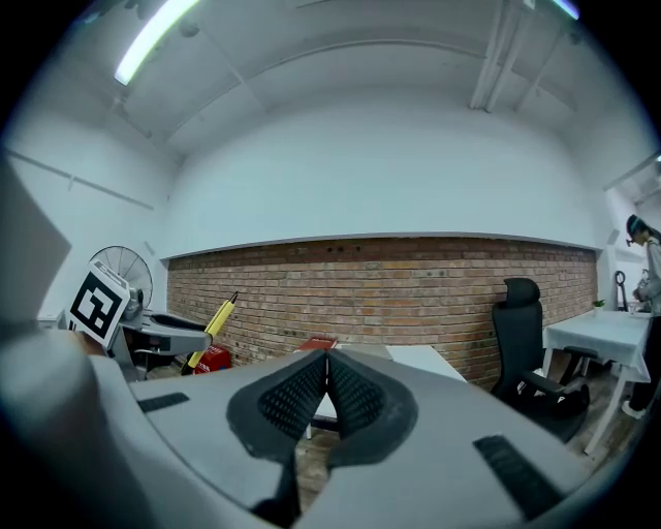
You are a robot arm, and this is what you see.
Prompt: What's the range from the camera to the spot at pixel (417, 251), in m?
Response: approximately 0.893m

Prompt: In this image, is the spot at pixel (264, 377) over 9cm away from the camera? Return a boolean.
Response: false

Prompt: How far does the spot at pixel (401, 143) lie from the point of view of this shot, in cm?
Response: approximately 85.2cm

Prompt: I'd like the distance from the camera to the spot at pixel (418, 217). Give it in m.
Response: approximately 0.785m

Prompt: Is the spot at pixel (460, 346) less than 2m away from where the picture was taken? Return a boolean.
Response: true

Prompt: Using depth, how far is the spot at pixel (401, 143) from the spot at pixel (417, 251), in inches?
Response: approximately 29.7in

